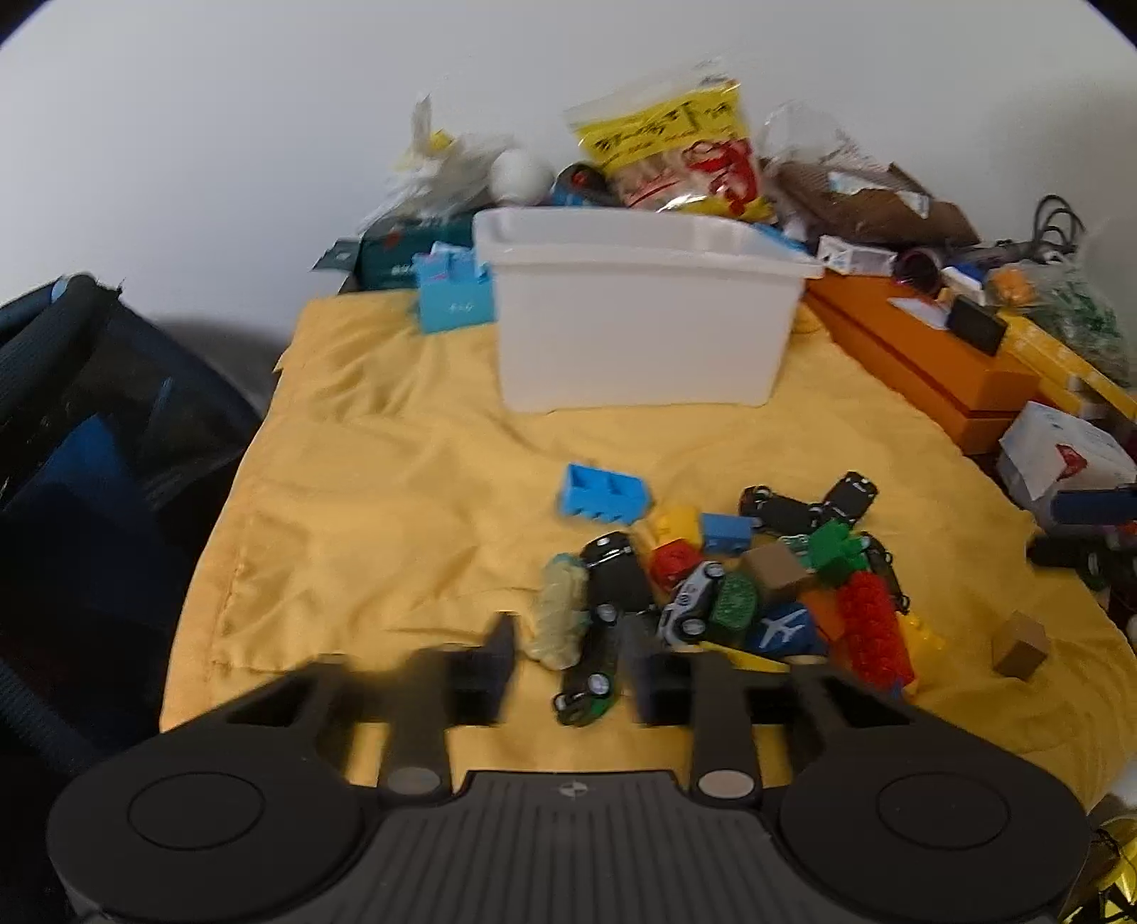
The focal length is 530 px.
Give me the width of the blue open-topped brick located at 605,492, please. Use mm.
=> About 33 millimetres.
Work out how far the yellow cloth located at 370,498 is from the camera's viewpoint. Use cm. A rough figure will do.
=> About 32 centimetres.
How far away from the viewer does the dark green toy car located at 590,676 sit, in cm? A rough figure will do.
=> About 22 centimetres.
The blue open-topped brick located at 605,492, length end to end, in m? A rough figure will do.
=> About 0.06 metres.
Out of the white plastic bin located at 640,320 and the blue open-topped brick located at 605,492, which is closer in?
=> The blue open-topped brick.
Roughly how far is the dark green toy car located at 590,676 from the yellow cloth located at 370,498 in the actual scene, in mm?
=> About 187 millimetres.
